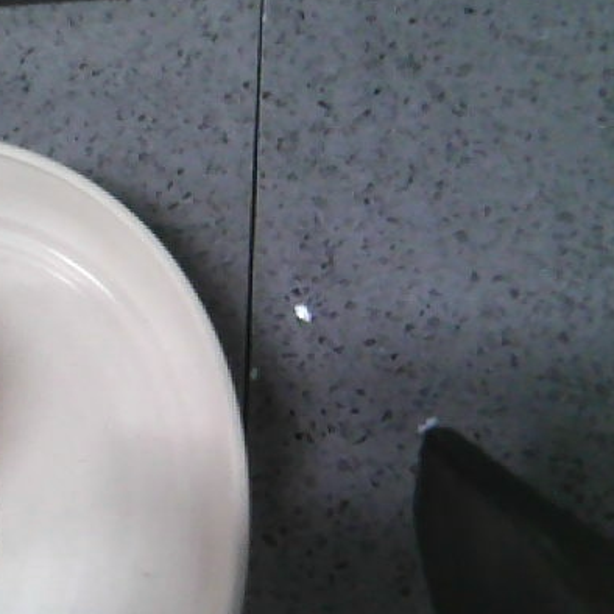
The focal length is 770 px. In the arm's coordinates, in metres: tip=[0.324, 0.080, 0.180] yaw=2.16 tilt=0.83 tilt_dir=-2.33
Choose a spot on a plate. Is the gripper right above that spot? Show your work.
Plate: at (69, 335)
Spot straight below the gripper: (284, 545)
Offset right in the picture ≈ -0.049 m
Offset up in the picture ≈ 0.051 m
Picture right, in the arm's axes = (cos(yaw), sin(yaw)) = (cos(2.16), sin(2.16)) = (-0.556, 0.831)
Picture up, in the arm's axes = (-sin(yaw), cos(yaw)) = (-0.831, -0.556)
Move = offset right × picture right + offset up × picture up = -0.049 × (-0.556, 0.831) + 0.051 × (-0.831, -0.556) = (-0.015, -0.069) m
New position = tip + move = (0.324, 0.080) + (-0.015, -0.069) = (0.309, 0.011) m
Length of the move = √((-0.015)² + (-0.069)²) = 0.071 m
Lined up (within 0.02 m)? 0.071 ≥ 0.02, so no
